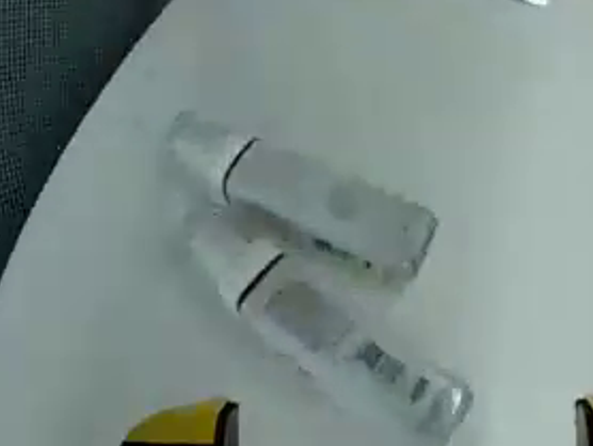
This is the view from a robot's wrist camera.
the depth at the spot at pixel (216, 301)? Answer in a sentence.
The spot at pixel (216, 301) sits 7.4 in from the camera.

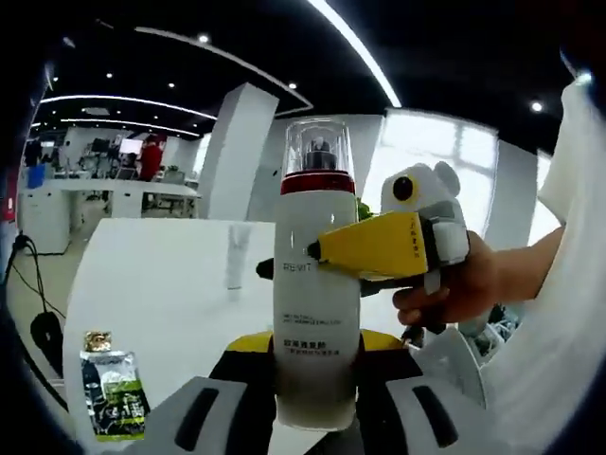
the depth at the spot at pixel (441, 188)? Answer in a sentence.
The spot at pixel (441, 188) sits 5.6 in from the camera.

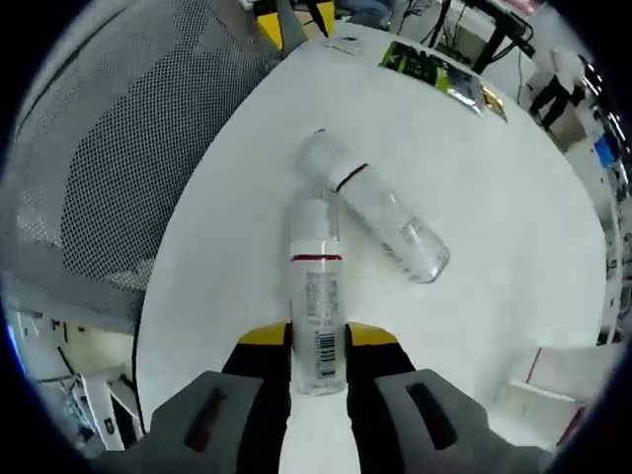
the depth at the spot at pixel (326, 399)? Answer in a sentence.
The spot at pixel (326, 399) sits 4.6 in from the camera.

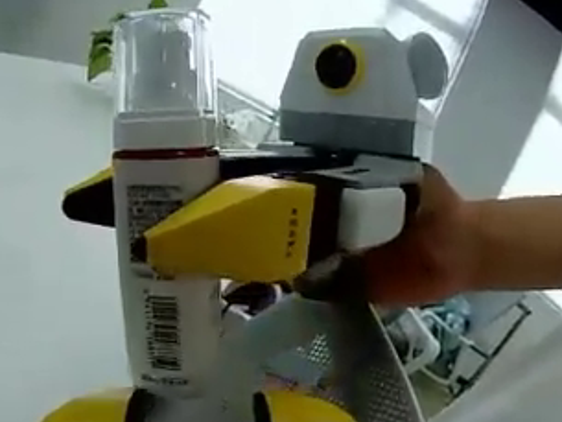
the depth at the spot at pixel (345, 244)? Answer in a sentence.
The spot at pixel (345, 244) sits 4.9 in from the camera.

